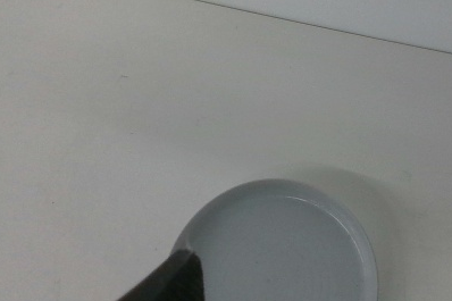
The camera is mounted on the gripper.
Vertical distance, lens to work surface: 18.0 inches
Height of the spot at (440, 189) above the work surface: 0.0 inches
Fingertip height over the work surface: 13.3 inches
